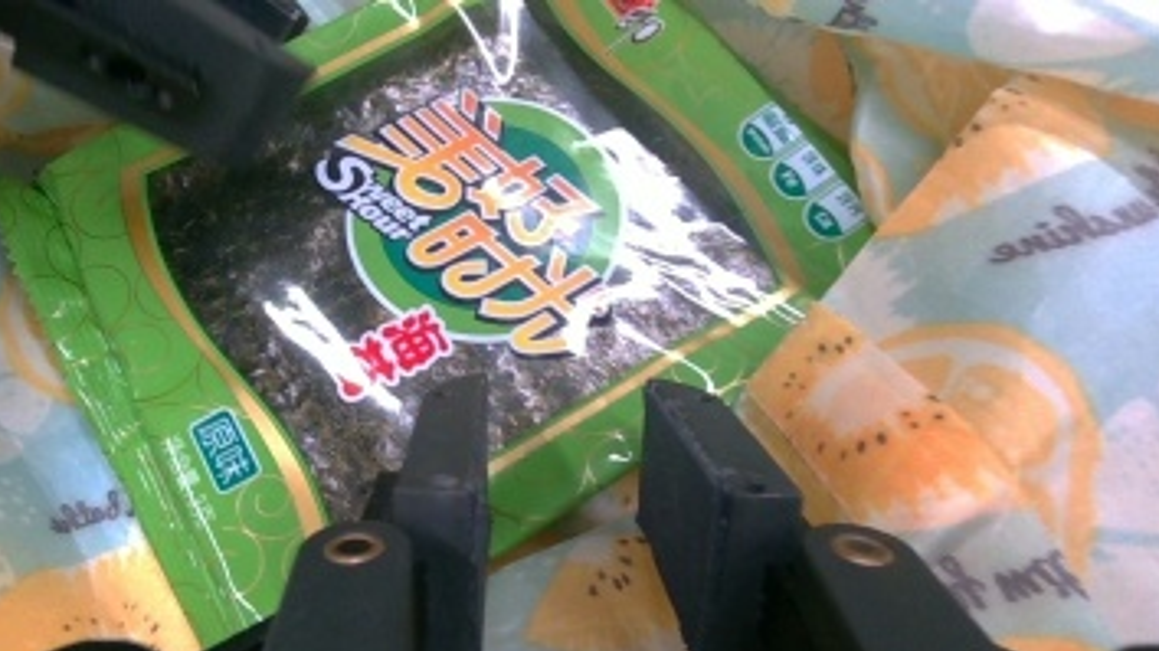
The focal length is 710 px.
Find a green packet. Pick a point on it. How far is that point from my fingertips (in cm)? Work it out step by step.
Where the fingertips would meet: pixel (562, 433), depth ≈ 11.2 cm
Green packet: pixel (518, 194), depth ≈ 12.7 cm
Forward = object depth − fingertip depth = 12.7 − 11.2 = 1.5 cm
Right of the fingertips ≈ -0.7 cm
Down from the fingertips ≈ -4.2 cm
Distance = √(forward² + right² + down²) = √(1.5² + (-0.7)² + (-4.2)²) = 4.5 cm
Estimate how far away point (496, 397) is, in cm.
11.5
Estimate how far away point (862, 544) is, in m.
0.066
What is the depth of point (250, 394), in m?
0.117
